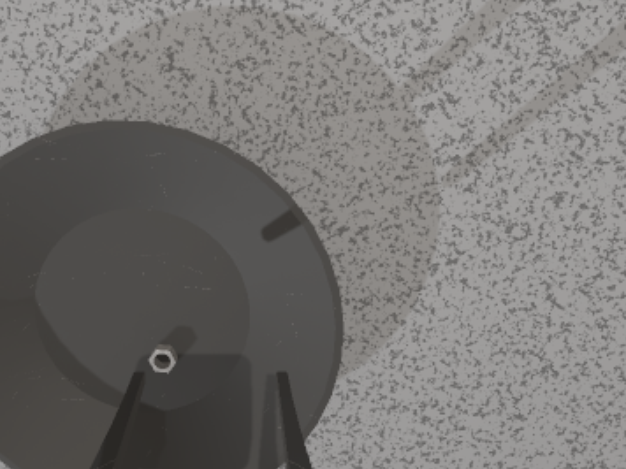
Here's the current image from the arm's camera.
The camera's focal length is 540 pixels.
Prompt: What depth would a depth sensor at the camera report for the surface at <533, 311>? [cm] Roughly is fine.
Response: 23

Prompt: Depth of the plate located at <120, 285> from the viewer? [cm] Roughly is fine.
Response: 21

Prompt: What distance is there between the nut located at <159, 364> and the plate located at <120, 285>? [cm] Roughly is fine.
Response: 4

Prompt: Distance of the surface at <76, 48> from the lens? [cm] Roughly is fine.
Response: 19

